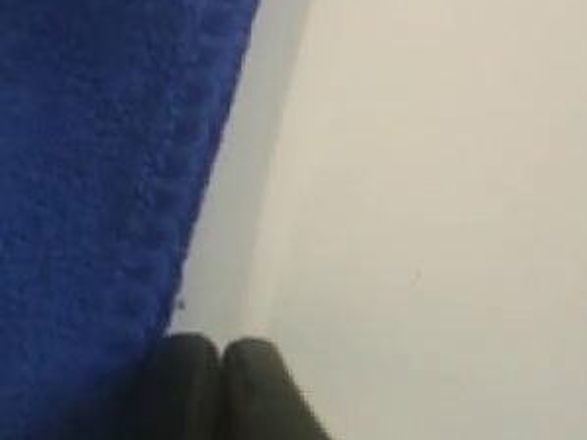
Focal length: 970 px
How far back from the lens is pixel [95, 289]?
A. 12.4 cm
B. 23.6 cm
A.

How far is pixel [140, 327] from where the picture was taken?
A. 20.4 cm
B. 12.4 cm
B.

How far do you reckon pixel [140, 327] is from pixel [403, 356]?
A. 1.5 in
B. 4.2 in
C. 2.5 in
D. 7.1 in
A.

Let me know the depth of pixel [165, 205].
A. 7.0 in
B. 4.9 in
B.

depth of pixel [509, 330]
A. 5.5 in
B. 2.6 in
A.

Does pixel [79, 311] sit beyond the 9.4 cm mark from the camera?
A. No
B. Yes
B.

